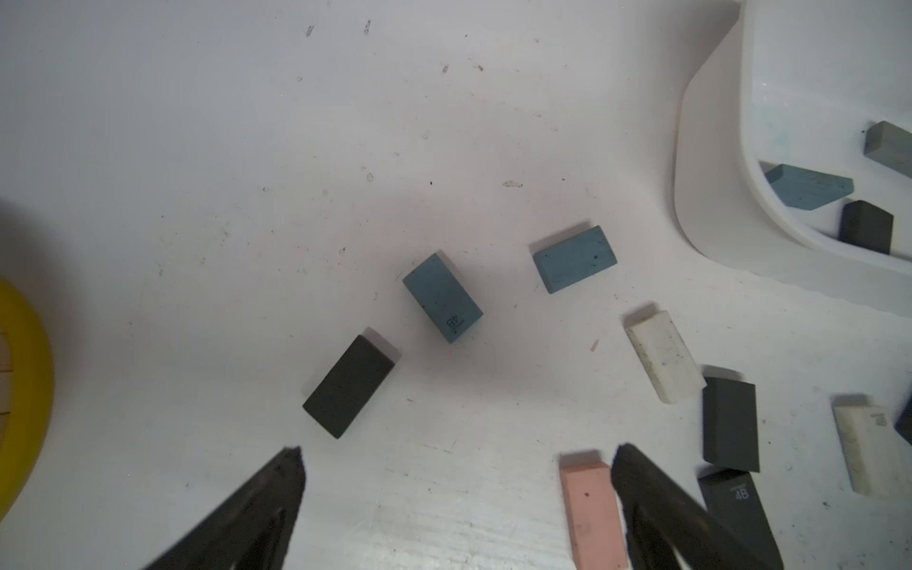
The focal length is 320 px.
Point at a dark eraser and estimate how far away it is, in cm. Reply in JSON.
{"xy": [346, 388], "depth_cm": 16.9}
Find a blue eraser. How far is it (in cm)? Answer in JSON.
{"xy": [432, 283], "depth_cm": 18.3}
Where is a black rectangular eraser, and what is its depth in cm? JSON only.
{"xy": [726, 488], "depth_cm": 16.9}
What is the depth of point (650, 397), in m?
0.185
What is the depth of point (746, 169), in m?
0.148
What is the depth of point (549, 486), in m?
0.172
